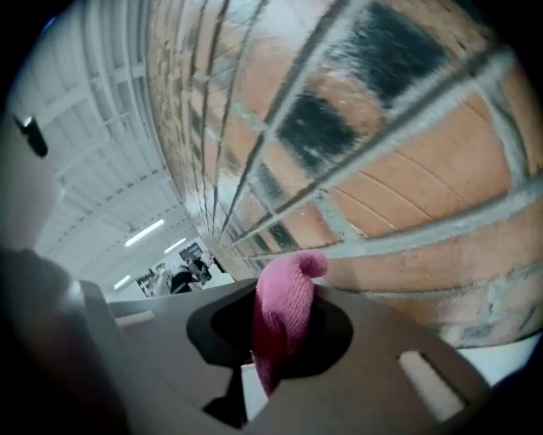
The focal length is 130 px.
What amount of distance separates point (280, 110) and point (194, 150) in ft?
0.836

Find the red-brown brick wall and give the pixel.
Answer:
(407, 212)

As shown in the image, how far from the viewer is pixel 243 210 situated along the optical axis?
0.694 ft

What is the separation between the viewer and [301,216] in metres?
0.120

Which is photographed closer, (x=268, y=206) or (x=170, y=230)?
(x=268, y=206)

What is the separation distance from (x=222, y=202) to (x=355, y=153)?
0.880 ft

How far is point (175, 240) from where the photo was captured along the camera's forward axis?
4.311 metres

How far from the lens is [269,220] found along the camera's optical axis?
16.7 cm

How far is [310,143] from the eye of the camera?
76 millimetres

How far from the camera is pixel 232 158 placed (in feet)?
0.500

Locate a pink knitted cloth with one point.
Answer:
(288, 297)

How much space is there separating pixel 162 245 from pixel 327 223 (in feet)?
19.501

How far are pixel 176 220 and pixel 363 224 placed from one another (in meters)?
4.897

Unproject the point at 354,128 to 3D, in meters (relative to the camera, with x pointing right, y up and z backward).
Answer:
(0.043, 0.046, -0.054)

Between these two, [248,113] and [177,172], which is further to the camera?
[177,172]

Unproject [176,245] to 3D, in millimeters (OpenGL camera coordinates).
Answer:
(-3851, -1177, -4385)

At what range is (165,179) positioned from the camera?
70.31 inches

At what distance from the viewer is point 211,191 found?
0.965ft

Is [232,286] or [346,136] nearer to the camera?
[346,136]
